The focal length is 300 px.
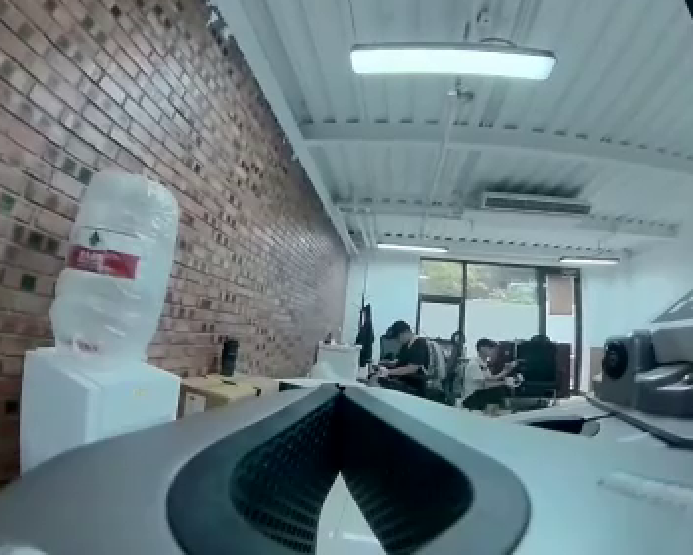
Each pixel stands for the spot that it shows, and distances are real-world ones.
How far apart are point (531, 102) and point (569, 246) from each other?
3.508 meters

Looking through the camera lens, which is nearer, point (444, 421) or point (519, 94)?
point (444, 421)

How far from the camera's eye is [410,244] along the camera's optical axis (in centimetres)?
465.8

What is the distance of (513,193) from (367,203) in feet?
6.439

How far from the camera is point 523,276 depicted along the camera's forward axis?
184.30 inches

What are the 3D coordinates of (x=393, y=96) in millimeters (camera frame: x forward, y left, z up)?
(2237, -405, 1521)

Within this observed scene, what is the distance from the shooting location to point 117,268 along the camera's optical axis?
550 millimetres

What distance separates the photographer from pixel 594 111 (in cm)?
193.8

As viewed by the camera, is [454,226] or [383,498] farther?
[454,226]

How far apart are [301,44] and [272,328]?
2.204 metres

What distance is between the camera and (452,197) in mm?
3828

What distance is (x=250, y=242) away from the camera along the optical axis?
1.869m

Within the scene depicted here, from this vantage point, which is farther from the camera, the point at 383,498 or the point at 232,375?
the point at 232,375

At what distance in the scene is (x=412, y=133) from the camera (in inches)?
99.64

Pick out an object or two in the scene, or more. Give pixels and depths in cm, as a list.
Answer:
- dispenser (94, 399): 44.9 cm

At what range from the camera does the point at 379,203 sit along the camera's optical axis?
4.083 meters

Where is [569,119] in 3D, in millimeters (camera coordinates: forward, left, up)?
(2115, -2023, 1365)

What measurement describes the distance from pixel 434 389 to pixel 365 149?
2.633m
